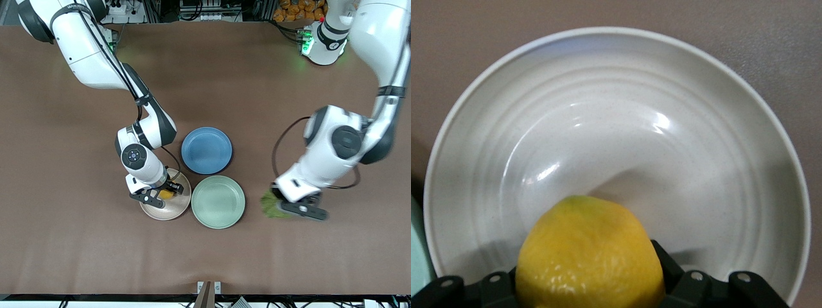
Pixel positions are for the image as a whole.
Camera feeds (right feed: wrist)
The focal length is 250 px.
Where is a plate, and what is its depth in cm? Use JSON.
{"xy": [616, 129], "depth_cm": 13.8}
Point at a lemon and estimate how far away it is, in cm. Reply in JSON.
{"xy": [589, 254], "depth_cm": 9.7}
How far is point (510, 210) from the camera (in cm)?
15.0
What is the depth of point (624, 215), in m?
0.118
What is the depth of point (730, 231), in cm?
13.5
